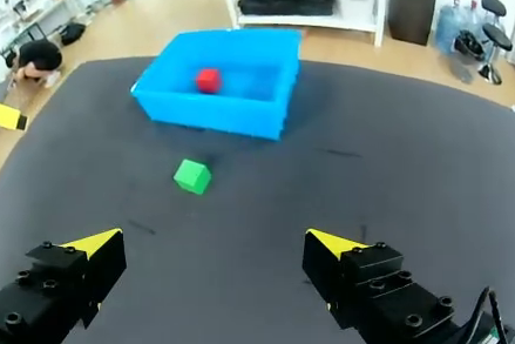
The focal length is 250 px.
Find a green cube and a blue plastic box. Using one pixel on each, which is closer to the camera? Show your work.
Green cube: at (192, 176), depth ≈ 29.5 cm
Blue plastic box: at (255, 61), depth ≈ 41.3 cm
Comparison: 29.5 < 41.3
Closer to the camera: green cube
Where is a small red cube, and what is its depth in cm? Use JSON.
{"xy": [208, 79], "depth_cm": 38.7}
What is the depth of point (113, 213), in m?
0.33
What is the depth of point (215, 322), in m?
0.21
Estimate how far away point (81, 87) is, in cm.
56.5
